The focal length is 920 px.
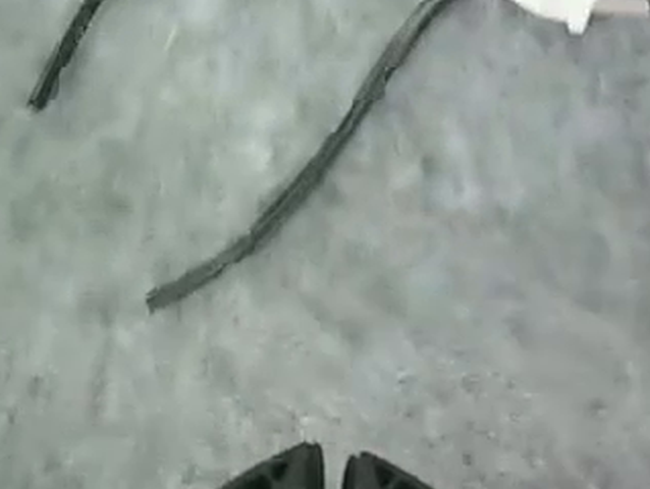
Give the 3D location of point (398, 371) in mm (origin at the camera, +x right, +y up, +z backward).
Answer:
(20, -35, -247)

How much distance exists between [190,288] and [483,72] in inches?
3.83

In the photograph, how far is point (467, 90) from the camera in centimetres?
25.0

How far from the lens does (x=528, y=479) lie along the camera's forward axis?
9.75 inches

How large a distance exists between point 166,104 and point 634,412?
15.2cm

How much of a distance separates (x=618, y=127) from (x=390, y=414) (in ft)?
0.33

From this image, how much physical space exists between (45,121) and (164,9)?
1.63 inches

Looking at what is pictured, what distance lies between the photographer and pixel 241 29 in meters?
0.25

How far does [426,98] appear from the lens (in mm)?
249

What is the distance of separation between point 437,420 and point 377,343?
0.088 feet

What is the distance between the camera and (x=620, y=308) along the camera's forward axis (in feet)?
0.82

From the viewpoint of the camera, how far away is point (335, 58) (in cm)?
24.8

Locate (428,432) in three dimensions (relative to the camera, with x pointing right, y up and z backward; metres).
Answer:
(0.028, -0.052, -0.247)

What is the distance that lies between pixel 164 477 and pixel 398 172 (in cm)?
10.3

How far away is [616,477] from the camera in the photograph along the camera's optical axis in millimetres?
249

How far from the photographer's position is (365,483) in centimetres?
12.0

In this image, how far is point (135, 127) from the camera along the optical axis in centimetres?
24.5

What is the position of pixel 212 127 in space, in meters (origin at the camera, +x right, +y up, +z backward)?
(-0.029, 0.030, -0.246)
